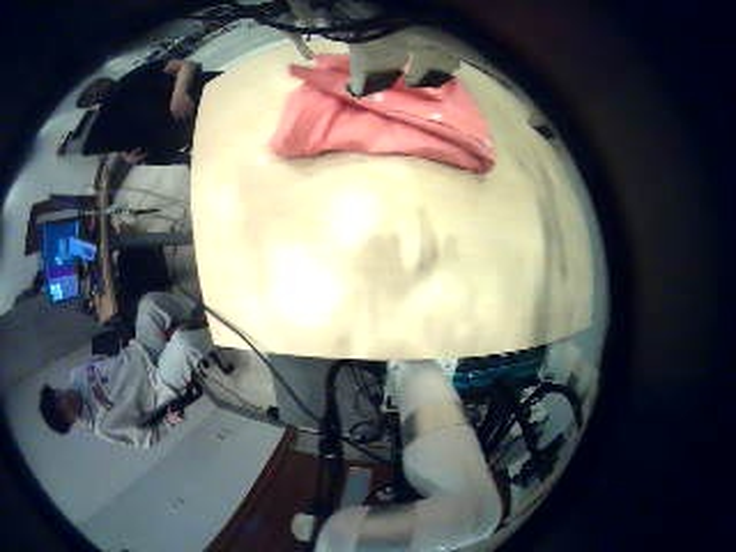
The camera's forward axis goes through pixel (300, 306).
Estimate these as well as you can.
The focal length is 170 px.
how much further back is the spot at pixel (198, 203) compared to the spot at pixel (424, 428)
The spot at pixel (198, 203) is farther by 5.9 inches.
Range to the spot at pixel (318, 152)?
That's 7.6 inches.
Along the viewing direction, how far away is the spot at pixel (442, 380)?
It's about 7.9 inches away.
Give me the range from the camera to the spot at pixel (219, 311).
13.2 inches from the camera.
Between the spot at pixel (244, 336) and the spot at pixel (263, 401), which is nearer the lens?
The spot at pixel (244, 336) is in front.
